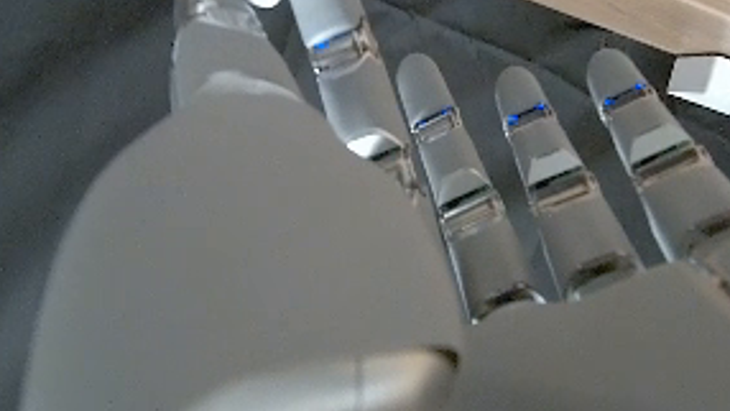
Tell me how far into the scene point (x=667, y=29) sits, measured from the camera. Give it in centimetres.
60.0

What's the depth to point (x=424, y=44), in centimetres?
65.4

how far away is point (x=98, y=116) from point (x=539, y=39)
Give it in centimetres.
50.2

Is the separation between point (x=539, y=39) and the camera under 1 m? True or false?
True.

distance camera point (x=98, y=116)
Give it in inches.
22.8

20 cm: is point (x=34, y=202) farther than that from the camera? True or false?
True.

